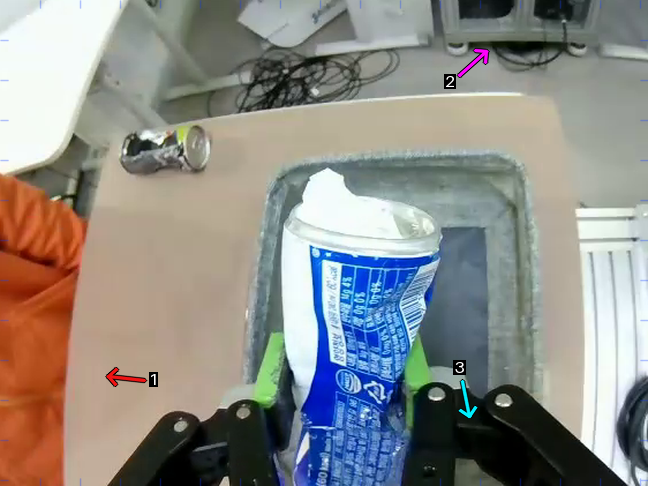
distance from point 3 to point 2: 164.9 cm
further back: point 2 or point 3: point 2
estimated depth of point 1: 44.1 cm
